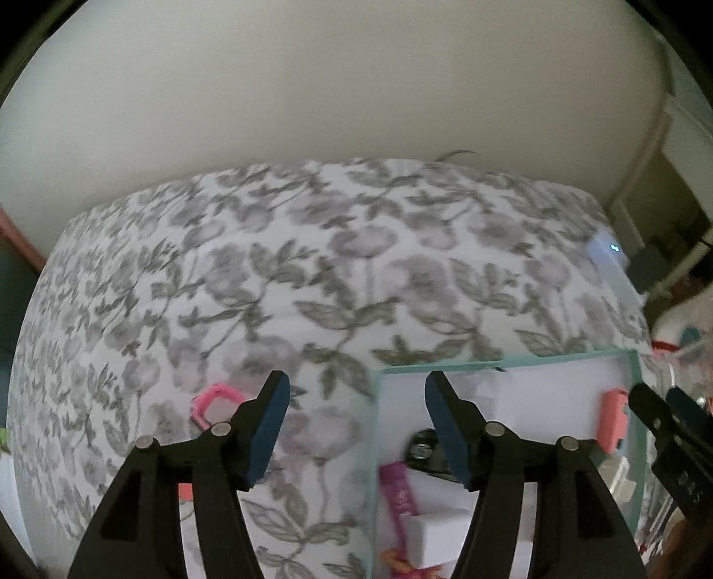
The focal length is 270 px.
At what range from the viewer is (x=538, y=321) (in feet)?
0.755

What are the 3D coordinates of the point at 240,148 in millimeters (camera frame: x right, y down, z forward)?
(-187, -255, 365)

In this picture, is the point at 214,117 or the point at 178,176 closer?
the point at 214,117

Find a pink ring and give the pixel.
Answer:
(214, 401)

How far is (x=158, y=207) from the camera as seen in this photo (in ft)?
1.173

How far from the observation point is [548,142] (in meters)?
0.295

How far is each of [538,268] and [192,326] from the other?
15.02 inches

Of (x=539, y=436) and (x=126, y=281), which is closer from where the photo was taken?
(x=539, y=436)

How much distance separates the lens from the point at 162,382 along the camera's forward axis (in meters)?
0.226

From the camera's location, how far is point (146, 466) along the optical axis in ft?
0.164

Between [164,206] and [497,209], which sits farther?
[164,206]

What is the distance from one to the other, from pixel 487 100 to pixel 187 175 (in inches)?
20.27

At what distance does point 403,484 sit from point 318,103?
0.446 m

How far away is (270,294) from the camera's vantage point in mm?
262

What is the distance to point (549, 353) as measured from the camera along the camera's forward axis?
216 mm

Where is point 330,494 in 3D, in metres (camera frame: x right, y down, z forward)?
(-0.019, 0.150, 0.179)

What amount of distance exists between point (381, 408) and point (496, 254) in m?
0.201

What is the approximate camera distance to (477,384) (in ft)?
0.678
